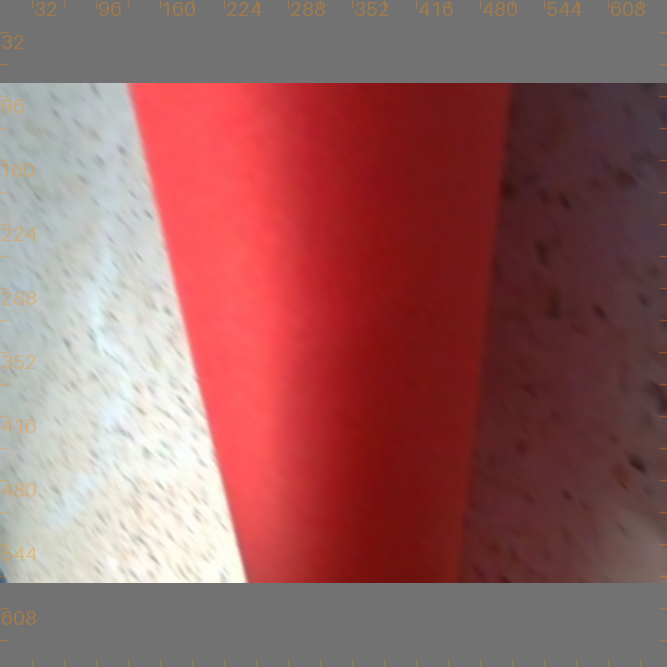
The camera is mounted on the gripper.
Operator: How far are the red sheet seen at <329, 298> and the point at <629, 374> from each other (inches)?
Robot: 3
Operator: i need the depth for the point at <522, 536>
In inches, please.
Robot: 5
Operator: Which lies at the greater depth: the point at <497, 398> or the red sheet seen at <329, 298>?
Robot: point at <497, 398>
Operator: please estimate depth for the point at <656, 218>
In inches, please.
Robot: 4
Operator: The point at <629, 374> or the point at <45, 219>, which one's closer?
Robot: point at <629, 374>
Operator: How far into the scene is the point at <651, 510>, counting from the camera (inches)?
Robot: 4
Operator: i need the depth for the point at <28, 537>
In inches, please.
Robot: 14
